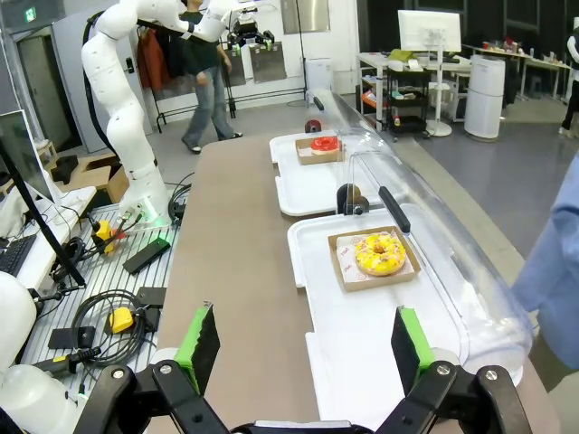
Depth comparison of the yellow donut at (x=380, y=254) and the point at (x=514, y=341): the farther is the yellow donut at (x=380, y=254).
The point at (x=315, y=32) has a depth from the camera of 11.7 ft.
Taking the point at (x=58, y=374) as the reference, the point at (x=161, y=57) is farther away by 8.9 ft.
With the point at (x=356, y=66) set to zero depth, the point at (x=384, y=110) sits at -2.5 ft.
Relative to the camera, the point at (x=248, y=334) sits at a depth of 1.7 ft.
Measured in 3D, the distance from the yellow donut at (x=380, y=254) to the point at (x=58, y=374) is 2.5 ft.
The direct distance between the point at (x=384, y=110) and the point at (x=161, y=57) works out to 8.4 ft.
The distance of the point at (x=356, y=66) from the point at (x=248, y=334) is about 13.3 ft.
